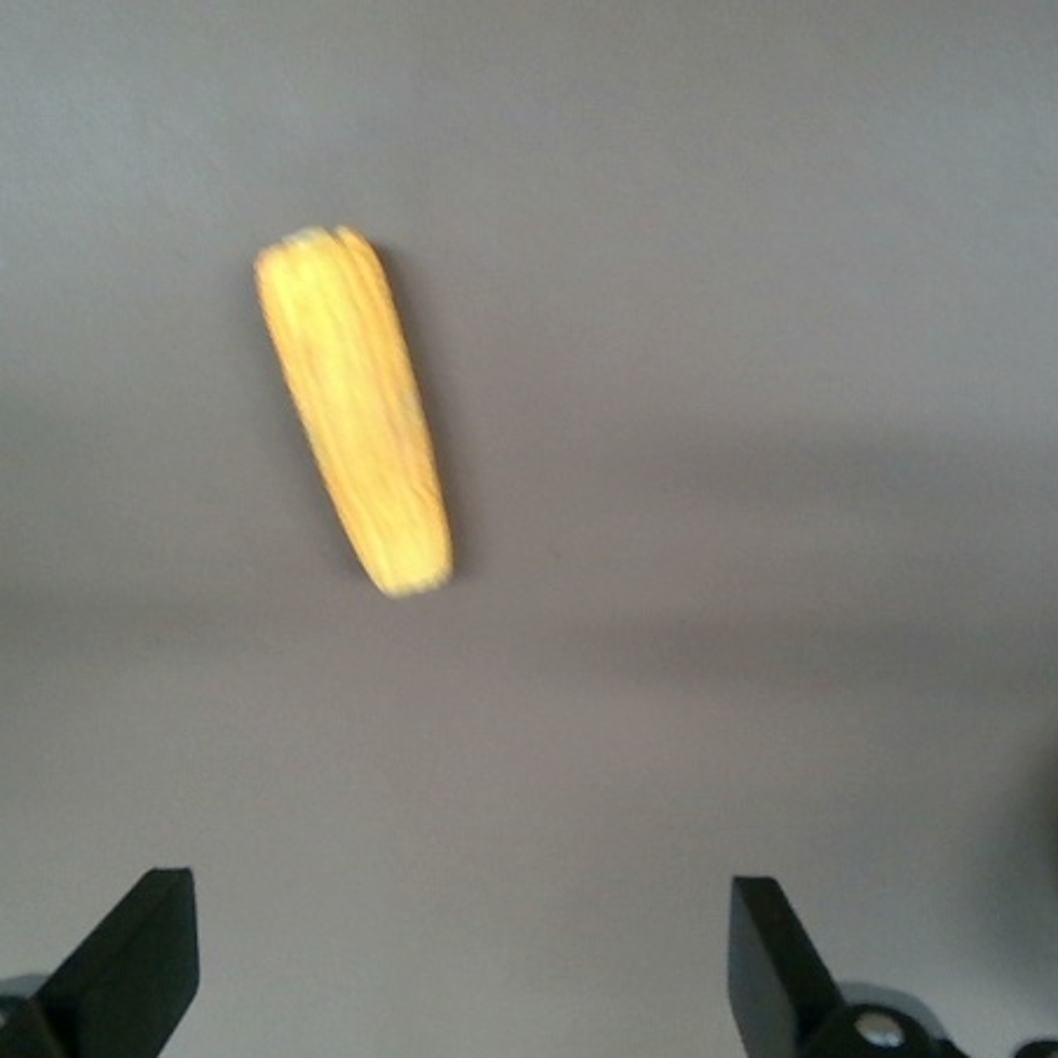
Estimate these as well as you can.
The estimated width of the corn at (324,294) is 0.05 m.
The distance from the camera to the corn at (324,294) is 0.36 m.
